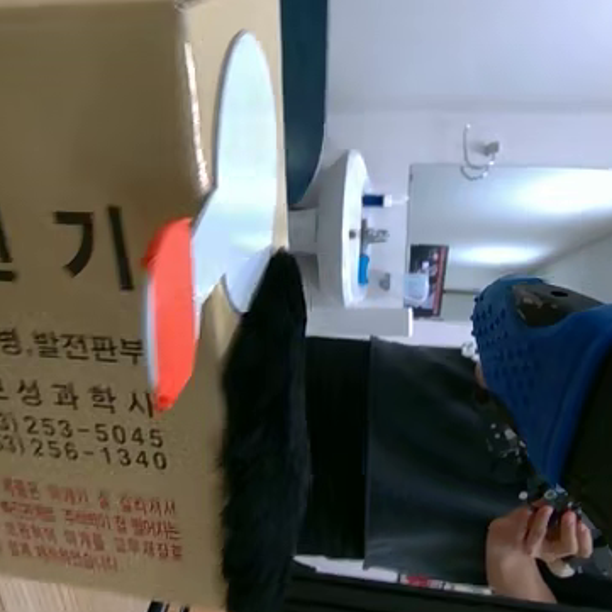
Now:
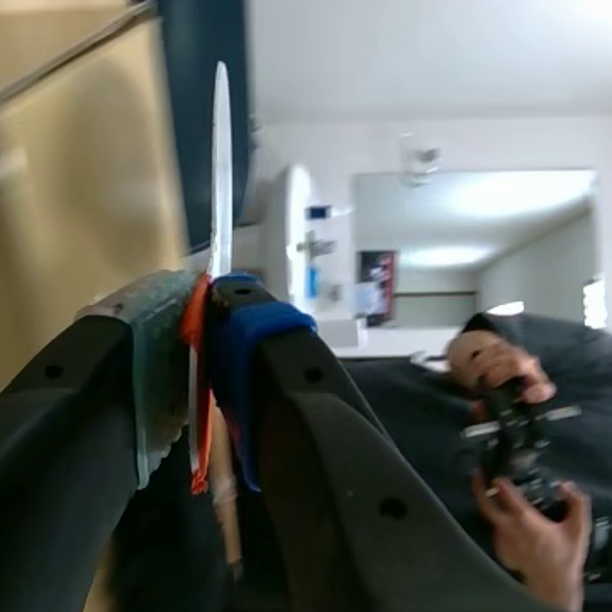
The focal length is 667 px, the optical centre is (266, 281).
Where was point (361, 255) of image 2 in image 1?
[411, 247]
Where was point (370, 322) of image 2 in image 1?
[417, 314]
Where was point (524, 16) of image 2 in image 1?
[598, 8]
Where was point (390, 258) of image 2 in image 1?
[440, 253]
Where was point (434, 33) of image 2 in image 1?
[503, 23]
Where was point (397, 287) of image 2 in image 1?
[445, 283]
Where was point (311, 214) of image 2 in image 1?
[365, 201]
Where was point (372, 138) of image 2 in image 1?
[431, 128]
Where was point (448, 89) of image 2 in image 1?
[513, 81]
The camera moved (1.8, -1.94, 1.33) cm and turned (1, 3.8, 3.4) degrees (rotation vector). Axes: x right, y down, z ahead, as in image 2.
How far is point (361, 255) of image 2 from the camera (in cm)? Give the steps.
Same point in image 1: (411, 247)
Lens distortion: small
Corrected for the turn = (411, 247) rotated by (-1, -3.8, -3.4) degrees = (363, 252)
Disparity in y = 252 - 255 = -3 px, too small to triangulate
Depth ≈ 287.3 cm
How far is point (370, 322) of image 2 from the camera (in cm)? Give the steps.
Same point in image 1: (417, 314)
Lens distortion: small
Corrected for the turn = (417, 314) rotated by (-1, -3.8, -3.4) degrees = (373, 318)
Disparity in y = 318 - 322 = -4 px, too small to triangulate
Depth ≈ 284.0 cm
